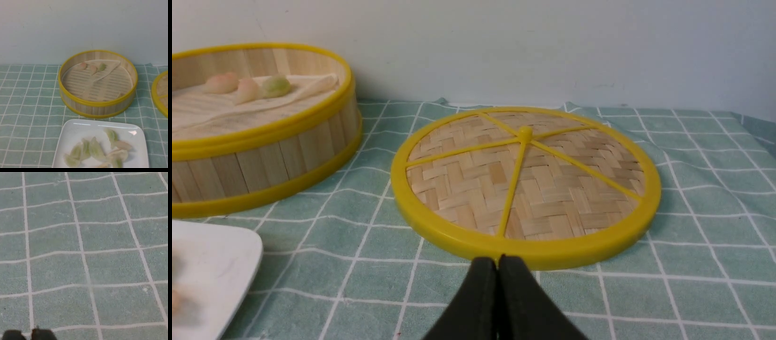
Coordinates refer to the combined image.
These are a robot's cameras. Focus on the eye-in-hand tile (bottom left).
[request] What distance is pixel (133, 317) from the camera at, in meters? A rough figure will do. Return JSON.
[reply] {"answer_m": 0.30}
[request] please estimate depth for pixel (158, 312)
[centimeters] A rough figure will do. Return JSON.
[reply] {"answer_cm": 30}
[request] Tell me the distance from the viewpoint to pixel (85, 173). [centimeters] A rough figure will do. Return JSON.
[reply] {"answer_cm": 45}
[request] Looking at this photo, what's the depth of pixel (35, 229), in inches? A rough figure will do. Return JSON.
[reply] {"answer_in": 15}
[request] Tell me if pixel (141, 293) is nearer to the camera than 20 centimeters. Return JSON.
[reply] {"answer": false}
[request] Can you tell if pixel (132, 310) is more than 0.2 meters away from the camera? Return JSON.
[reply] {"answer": true}
